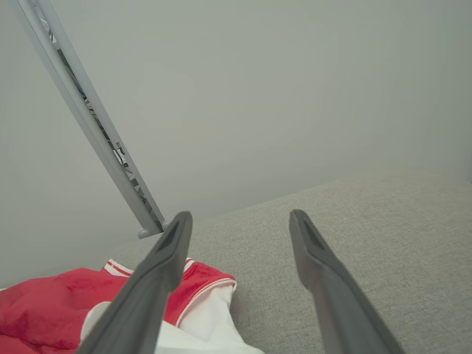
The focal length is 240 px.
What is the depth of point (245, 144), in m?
0.63
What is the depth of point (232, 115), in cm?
59.8
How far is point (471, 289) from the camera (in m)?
0.18
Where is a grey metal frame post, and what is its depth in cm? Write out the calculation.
Location: (68, 76)
Endpoints: (76, 120), (103, 106)
Size in pixels = √((103 − 76)² + (120 − 106)²) = 30 px
True size ≈ 7.1 cm
Distance = focal length × true size / size in pixels = 240 × 7.1 / 30 = 56.8 cm
